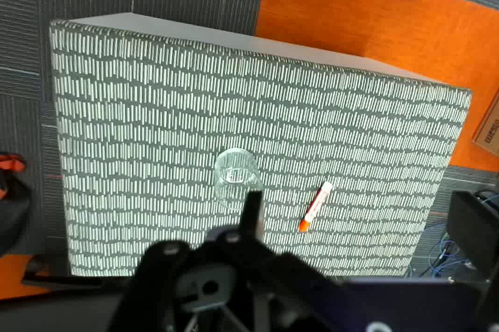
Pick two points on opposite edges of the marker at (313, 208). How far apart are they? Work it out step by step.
True size ≈ 12.2 cm
Edges: (300, 231), (329, 182)
Apparent size = √((329 − 300)² + (231 − 182)²) = 57 px
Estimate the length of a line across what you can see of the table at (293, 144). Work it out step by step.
True size ≈ 74.2 cm
Edges: (58, 144), (455, 144)
Apparent size = 455 − 58 = 397 px
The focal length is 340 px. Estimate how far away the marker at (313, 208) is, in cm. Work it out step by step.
Depth = focal length × true size ÷ apparent size = 340 × 12.2 ÷ 57 = 72.8 cm
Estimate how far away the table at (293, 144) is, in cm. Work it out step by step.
Depth = focal length × true size ÷ apparent size = 340 × 74.2 ÷ 397 = 63.5 cm
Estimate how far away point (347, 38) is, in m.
1.11
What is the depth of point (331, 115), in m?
0.63
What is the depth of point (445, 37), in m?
1.16
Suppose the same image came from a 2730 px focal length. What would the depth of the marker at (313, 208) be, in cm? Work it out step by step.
Depth = focal length × true size ÷ apparent size = 2730 × 12.2 ÷ 57 = 584.3 cm
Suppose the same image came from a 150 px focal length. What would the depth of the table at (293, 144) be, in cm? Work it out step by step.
Depth = focal length × true size ÷ apparent size = 150 × 74.2 ÷ 397 = 28.0 cm
